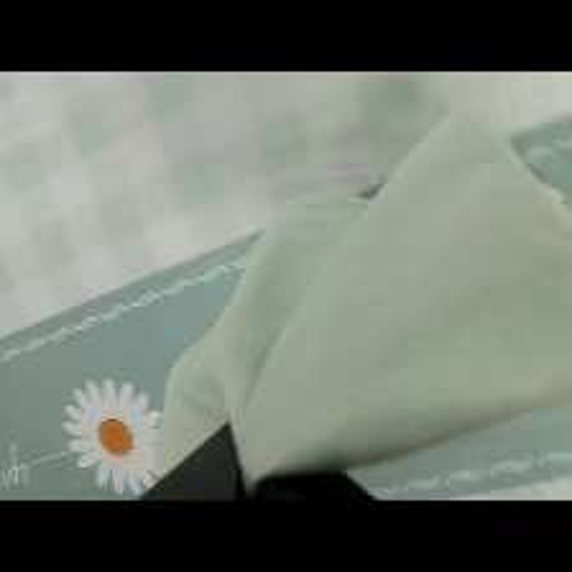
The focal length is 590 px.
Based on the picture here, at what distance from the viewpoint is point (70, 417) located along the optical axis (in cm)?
61.0

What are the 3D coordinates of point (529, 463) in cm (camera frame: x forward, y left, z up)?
(46.7, -22.4, -11.6)

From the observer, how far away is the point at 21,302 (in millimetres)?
595

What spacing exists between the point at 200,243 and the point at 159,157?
83 mm

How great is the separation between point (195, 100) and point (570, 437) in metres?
0.40

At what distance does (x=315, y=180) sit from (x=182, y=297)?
0.16 metres

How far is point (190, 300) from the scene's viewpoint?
533 mm

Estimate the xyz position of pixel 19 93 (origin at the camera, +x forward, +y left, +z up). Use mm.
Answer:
(539, 210, 206)

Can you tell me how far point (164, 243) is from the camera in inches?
20.78

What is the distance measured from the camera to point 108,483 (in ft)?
2.01

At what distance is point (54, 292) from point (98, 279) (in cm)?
5.3

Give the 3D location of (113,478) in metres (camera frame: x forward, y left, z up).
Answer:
(0.609, 0.140, -0.168)

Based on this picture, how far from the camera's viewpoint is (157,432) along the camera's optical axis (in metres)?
0.58

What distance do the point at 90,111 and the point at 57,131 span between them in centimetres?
4.0

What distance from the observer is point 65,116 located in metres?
0.53

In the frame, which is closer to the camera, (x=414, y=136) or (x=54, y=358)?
(x=414, y=136)

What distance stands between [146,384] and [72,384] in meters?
0.09

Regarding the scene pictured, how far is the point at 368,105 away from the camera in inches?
17.50

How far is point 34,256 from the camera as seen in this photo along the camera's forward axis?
577mm
